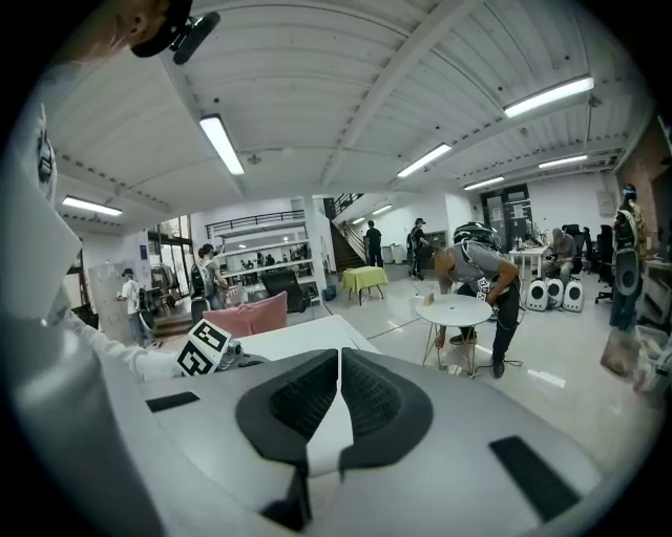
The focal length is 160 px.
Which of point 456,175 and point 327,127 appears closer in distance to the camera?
point 327,127

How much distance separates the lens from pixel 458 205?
4181mm

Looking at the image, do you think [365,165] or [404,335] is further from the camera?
[365,165]

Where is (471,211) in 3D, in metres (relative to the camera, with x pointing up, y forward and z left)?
(2.076, 4.394, -4.550)

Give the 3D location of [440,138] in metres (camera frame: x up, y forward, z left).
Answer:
(2.489, 2.172, -1.874)

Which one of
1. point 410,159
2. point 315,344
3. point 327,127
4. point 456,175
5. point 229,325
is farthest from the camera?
point 456,175

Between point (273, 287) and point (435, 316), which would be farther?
point (273, 287)

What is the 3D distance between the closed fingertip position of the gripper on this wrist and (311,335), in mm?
614

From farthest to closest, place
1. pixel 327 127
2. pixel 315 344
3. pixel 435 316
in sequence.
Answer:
pixel 327 127, pixel 435 316, pixel 315 344

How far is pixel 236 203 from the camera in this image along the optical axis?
135.26 inches

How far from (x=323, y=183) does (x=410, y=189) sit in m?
2.895

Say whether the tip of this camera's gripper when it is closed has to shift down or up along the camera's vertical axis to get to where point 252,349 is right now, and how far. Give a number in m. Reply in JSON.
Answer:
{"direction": "down", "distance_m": 0.277}

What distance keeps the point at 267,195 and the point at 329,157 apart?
1.820 metres

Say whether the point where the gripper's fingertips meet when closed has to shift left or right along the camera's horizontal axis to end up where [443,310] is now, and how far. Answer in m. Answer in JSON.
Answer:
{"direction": "right", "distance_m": 0.675}

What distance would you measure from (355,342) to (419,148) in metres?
3.744

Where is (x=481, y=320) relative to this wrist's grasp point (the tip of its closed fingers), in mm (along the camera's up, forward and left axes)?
(-224, 588, -794)

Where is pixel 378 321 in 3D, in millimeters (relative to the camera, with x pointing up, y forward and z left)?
(-809, 2439, -603)

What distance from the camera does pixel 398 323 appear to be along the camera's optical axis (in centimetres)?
224.4

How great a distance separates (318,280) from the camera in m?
3.984

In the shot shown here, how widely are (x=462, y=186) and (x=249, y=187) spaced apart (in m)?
6.310

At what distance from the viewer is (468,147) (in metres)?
2.230

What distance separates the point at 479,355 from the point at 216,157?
163.64 inches

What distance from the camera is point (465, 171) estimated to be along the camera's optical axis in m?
3.424

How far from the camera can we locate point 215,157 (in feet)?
5.450

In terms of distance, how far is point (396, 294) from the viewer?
350.8cm

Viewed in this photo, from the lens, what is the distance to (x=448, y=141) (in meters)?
2.202

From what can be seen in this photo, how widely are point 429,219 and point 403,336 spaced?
4.289 meters
